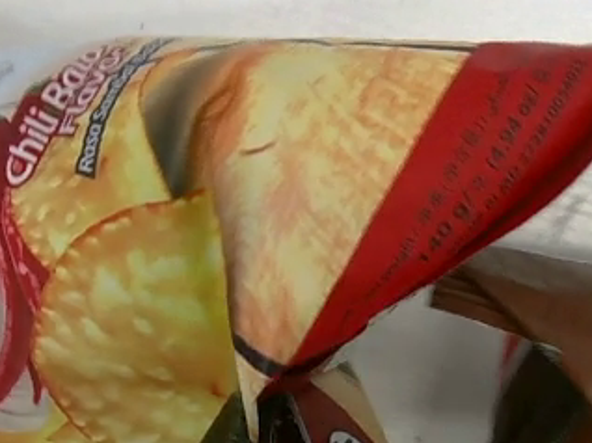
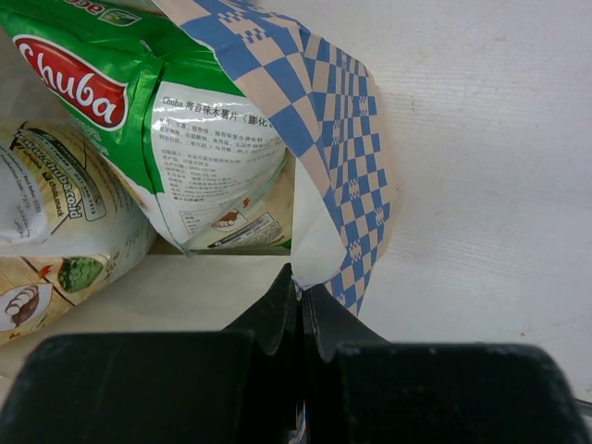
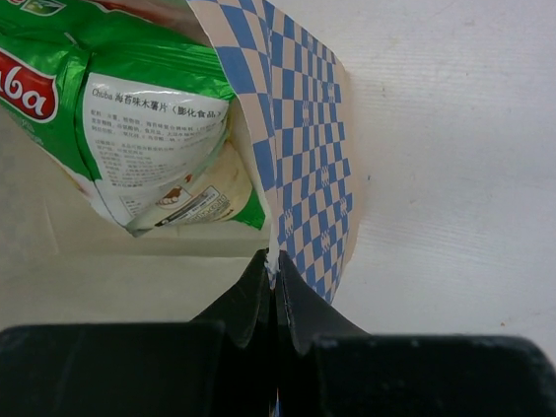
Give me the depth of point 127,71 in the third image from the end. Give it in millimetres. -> 155 millimetres
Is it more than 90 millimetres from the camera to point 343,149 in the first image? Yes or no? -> yes
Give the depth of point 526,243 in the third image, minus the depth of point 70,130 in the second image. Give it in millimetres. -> 107 millimetres
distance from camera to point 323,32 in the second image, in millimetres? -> 331 millimetres
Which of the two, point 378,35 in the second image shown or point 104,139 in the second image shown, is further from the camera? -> point 378,35 in the second image shown
